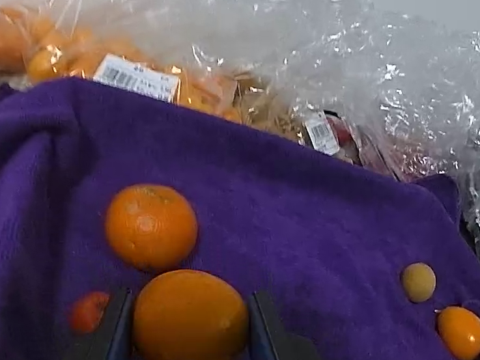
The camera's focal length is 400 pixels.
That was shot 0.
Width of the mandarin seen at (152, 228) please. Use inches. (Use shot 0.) 1.6in
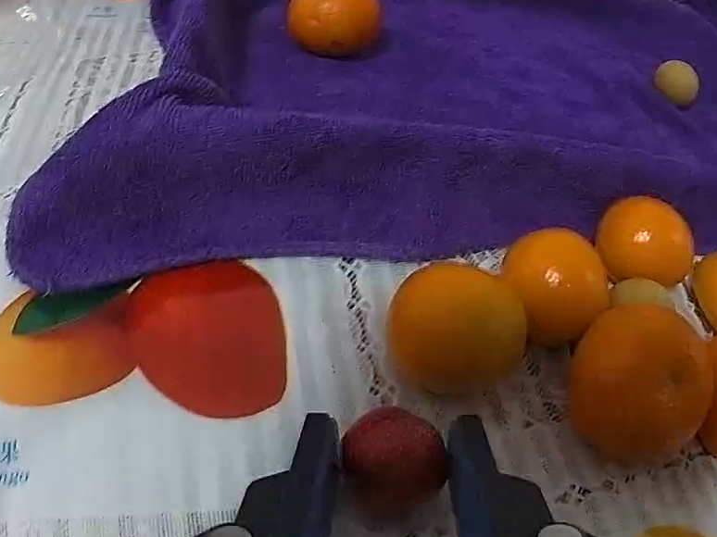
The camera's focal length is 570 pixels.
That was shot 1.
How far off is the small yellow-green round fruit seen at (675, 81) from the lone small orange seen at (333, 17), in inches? 7.4in
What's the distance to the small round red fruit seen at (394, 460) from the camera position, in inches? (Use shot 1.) 4.4in
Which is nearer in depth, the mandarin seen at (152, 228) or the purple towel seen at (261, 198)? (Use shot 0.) the mandarin
